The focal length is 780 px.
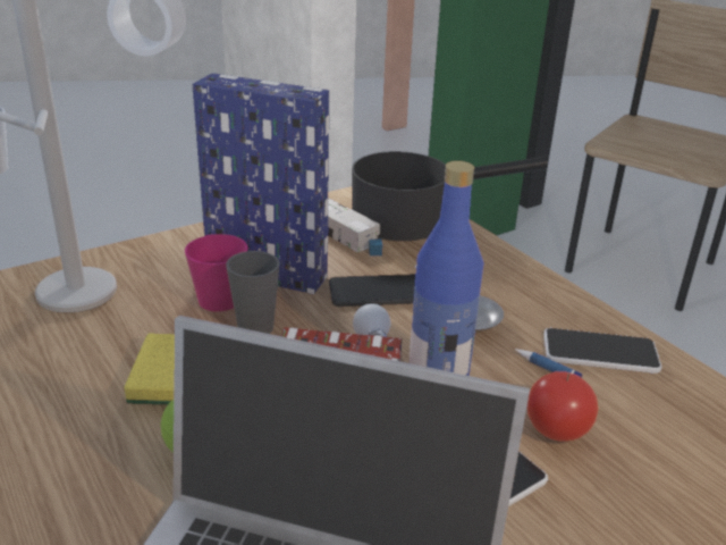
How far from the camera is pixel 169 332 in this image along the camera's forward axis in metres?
1.070

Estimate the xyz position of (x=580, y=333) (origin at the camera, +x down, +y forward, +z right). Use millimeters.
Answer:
(85, 1084, 304)

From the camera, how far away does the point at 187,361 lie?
0.742 meters

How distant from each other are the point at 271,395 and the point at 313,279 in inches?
17.21

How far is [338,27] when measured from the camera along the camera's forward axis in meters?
2.211

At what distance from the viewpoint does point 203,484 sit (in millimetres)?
781

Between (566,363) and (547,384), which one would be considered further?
(566,363)

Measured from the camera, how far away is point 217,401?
2.447 ft

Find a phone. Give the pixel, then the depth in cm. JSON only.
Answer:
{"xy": [372, 290], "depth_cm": 116.5}

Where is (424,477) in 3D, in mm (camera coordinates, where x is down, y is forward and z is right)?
(186, 706, 56)

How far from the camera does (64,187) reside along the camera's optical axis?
3.458 ft

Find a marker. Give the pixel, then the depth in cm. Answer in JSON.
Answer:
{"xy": [547, 362], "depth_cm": 101.5}

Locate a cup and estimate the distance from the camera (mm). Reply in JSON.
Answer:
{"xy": [212, 275], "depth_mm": 1074}

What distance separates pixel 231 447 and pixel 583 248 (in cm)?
228.1

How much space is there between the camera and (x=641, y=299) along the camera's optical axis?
253.4cm

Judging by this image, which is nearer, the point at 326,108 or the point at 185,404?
the point at 185,404

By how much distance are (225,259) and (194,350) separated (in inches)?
16.69

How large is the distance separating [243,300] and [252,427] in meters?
0.310

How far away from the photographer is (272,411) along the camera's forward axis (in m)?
0.731

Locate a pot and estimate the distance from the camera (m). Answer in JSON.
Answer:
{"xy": [412, 206], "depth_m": 1.283}

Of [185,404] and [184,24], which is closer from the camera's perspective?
[185,404]
